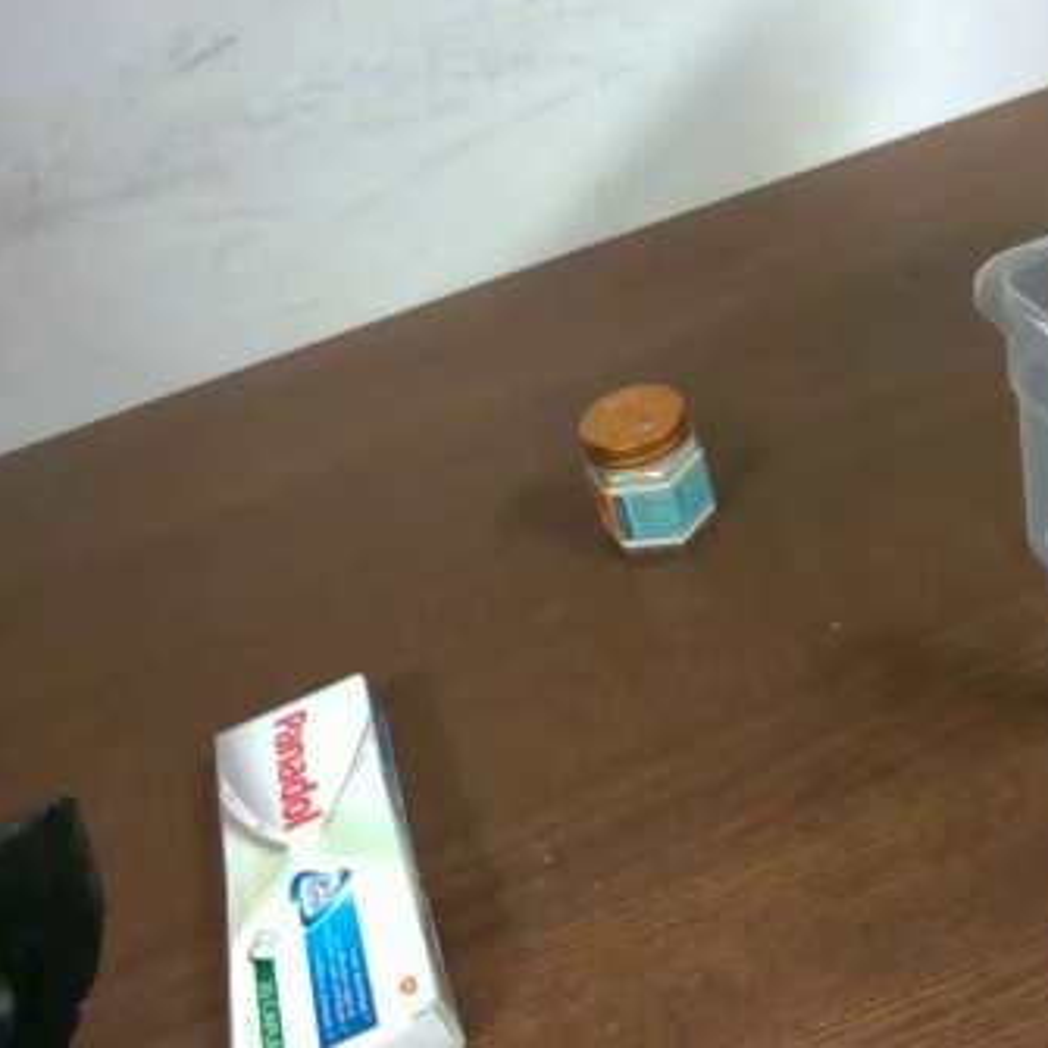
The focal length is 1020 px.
- To set a cup down as far from the small white carton seen at (333, 955) as possible, which side of the image should it go on, left or right?
- Right
- Which half, top or bottom, does the small white carton seen at (333, 955) occupy after the frame is given a three-quarter turn clockwise?
- Bottom
